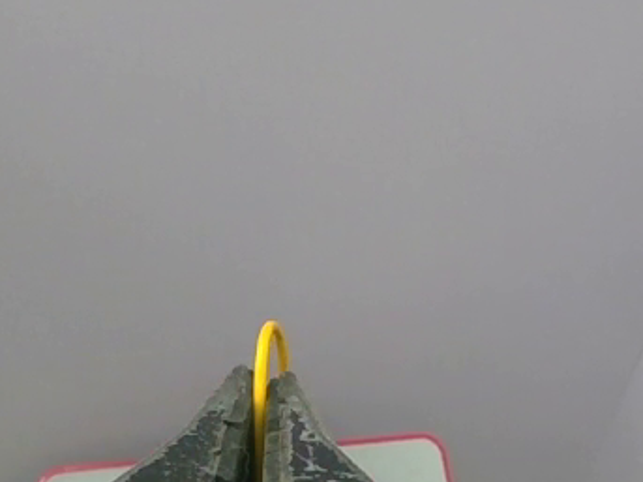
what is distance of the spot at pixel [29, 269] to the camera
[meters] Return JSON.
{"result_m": 0.664}
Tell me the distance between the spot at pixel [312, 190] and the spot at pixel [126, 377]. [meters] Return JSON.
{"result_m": 0.246}
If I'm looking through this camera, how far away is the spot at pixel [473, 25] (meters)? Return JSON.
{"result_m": 0.749}
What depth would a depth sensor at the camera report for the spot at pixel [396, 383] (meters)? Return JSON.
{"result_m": 0.905}
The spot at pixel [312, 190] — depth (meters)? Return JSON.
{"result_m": 0.749}
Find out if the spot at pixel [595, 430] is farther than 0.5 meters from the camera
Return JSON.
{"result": true}
